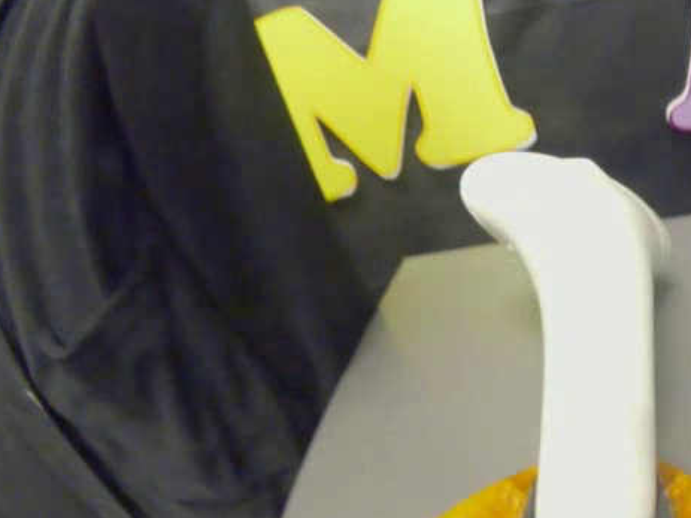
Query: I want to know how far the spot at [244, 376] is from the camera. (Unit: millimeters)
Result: The depth is 312 mm.
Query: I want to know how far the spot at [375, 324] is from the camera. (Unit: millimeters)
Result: The depth is 425 mm.
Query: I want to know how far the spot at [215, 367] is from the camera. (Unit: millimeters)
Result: The depth is 298 mm.
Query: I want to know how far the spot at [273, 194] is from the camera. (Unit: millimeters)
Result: The depth is 333 mm.
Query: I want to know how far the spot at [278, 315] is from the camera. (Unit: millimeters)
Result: The depth is 334 mm.
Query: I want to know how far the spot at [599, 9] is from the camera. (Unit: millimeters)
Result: The depth is 558 mm.
